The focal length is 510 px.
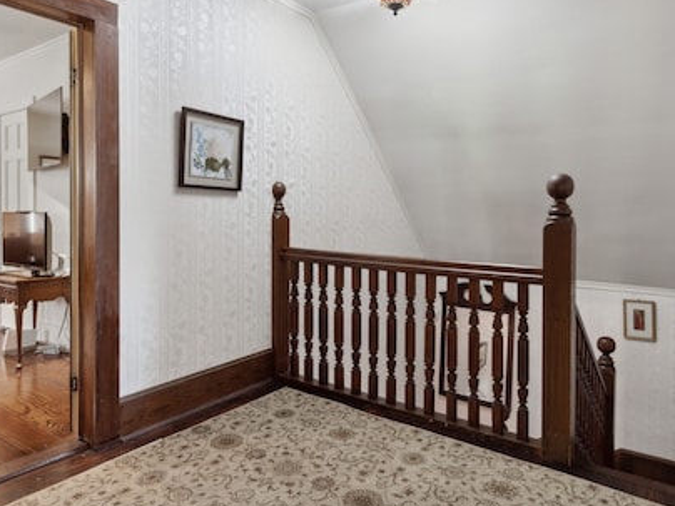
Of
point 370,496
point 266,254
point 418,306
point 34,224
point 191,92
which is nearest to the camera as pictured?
point 370,496

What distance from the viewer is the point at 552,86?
340cm

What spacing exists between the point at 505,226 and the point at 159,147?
3.17 metres

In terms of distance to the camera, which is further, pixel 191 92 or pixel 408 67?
pixel 408 67

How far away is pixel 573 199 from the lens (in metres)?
4.10

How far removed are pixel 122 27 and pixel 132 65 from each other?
0.19 meters

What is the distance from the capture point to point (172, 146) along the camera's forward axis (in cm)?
280

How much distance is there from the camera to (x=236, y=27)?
3.12 m

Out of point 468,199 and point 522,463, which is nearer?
point 522,463

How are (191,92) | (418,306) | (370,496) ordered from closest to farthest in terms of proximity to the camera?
(370,496) < (191,92) < (418,306)

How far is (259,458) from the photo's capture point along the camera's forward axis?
2374 millimetres

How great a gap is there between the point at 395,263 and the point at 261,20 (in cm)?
186

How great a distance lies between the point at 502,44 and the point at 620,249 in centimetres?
218

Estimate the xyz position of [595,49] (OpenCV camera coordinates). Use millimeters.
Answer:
(1620, -1281, 3070)

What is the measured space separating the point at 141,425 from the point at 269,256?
126 centimetres

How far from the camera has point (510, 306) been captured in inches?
102

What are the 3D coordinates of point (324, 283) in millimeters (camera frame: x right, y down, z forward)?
(-72, 174, 3117)

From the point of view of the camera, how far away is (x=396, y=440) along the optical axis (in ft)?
8.29

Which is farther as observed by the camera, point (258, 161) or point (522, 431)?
point (258, 161)

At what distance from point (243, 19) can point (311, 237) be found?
1611mm

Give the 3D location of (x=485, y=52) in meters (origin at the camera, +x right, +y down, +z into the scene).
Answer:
(1.02, -1.38, 3.39)

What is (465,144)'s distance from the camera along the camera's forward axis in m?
4.14

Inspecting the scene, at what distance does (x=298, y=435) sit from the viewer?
102 inches
